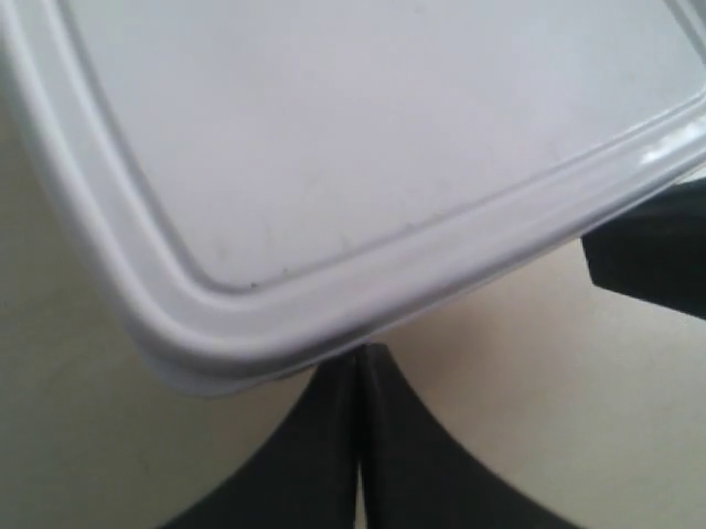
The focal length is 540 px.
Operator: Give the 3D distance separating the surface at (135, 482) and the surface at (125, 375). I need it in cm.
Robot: 2.7 cm
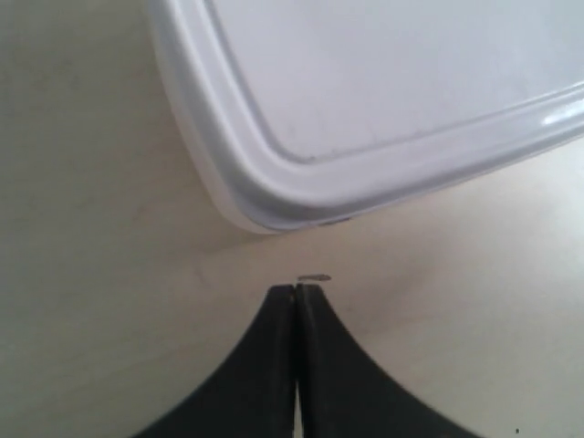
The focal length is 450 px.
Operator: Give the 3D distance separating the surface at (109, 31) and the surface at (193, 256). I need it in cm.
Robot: 9.6 cm
